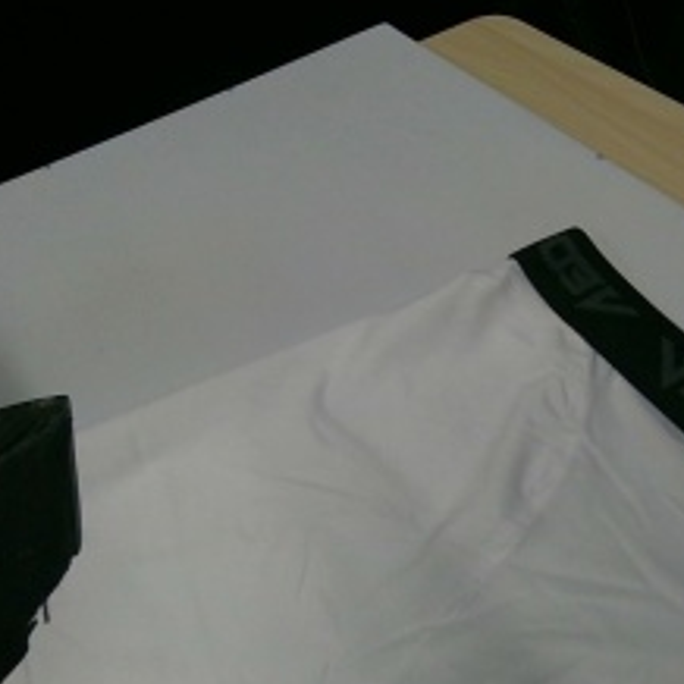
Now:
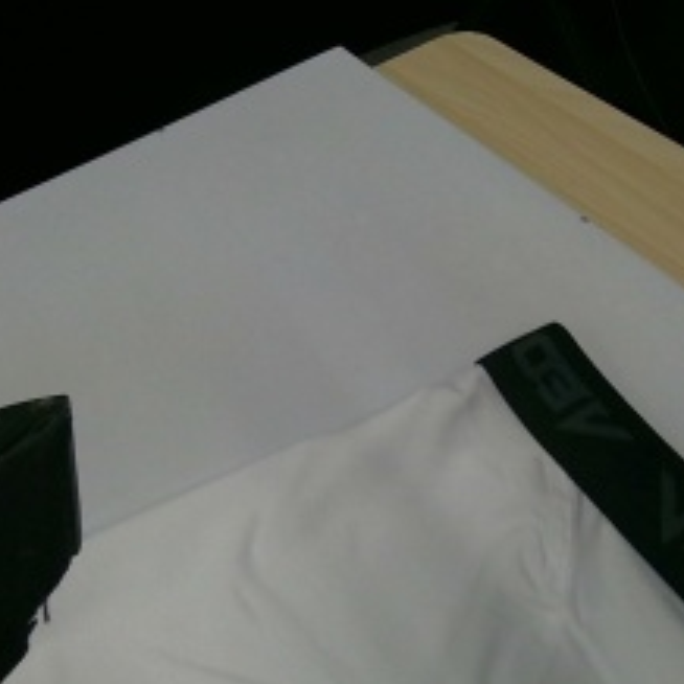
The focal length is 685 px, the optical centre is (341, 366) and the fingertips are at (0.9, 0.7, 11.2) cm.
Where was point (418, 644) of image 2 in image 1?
[462, 457]
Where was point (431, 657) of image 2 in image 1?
[474, 466]
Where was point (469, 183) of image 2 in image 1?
[501, 128]
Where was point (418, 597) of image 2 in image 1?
[462, 425]
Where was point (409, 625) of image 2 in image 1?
[454, 444]
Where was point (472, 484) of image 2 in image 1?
[505, 346]
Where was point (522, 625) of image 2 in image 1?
[548, 442]
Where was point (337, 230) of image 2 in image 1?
[385, 165]
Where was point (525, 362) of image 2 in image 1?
[550, 257]
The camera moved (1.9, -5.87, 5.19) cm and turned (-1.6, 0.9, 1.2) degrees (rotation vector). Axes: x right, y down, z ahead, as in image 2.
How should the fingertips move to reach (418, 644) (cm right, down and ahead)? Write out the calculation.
Match in image 1: (462, 457)
Lens distortion: small
Without the rotation = (462, 457) rotated by (1.6, -0.9, -1.2) degrees = (452, 435)
Shift in y = 435 − 644 = -209 px
Pixels from centre = 435 − 366 = 69 px
Depth = (focal length × move down − pixels from centre × move ahead) ÷ shift = (685 × (-5.87) − 69 × 5.19) ÷ (-209) = (-4020.95 − 358.11) ÷ (-209) = -4379.06 ÷ (-209) = 21.0 cm
Right of the camera = (x − centre x) × depth ÷ focal length = (418 − 341) × 21.0 ÷ 685 = 2.4 cm
Down from the camera = (y − centre y) × depth ÷ focal length = (644 − 366) × 21.0 ÷ 685 = 8.5 cm
Offset = (right, down, depth) − fingertips = (2.4, 8.5, 21.0) − (0.9, 0.7, 11.2) = (1.5, 7.8, 9.8) cm
Is that point where the fingertips would close? no
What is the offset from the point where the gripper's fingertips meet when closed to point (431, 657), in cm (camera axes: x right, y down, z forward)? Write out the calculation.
Match in image 1: (474, 466)
Lens distortion: small
Without the rotation = (474, 466) rotated by (1.6, -0.9, -1.2) degrees = (464, 444)
Shift in y = 444 − 657 = -213 px
Pixels from centre = 444 − 366 = 78 px
Depth = (focal length × move down − pixels from centre × move ahead) ÷ shift = (685 × (-5.87) − 78 × 5.19) ÷ (-213) = (-4020.95 − 404.82) ÷ (-213) = -4425.77 ÷ (-213) = 20.8 cm
Right of the camera = (x − centre x) × depth ÷ focal length = (431 − 341) × 20.8 ÷ 685 = 2.7 cm
Down from the camera = (y − centre y) × depth ÷ focal length = (657 − 366) × 20.8 ÷ 685 = 8.8 cm
Offset = (right, down, depth) − fingertips = (2.7, 8.8, 20.8) − (0.9, 0.7, 11.2) = (1.8, 8.1, 9.6) cm
Is that point where the fingertips would close? no
